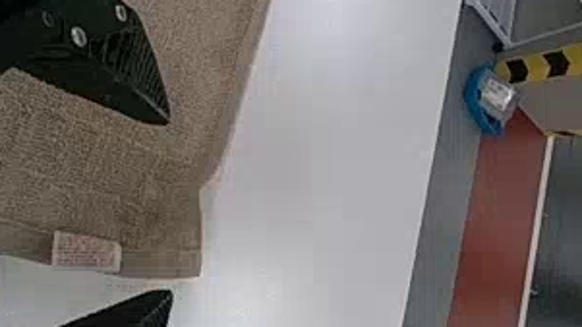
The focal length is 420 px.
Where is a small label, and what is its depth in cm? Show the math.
Position in the image: (86, 252)
Endpoints: (52, 247), (121, 256)
Apparent span = √((121 − 52)² + (256 − 247)²) = 70 px
Physical span ≈ 3.2 cm
Depth = focal length × physical span / apparent span = 420 × 3.2 / 70 = 19.2 cm
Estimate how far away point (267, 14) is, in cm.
29.8
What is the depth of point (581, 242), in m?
3.364
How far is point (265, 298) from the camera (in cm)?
30.0
